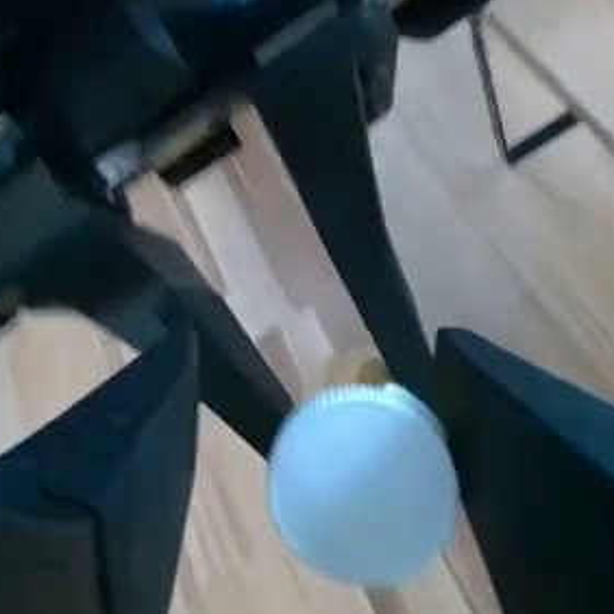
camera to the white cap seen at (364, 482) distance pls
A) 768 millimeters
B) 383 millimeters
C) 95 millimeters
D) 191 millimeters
C
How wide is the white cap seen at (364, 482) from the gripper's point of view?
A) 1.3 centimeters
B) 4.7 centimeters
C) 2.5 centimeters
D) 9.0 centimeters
C
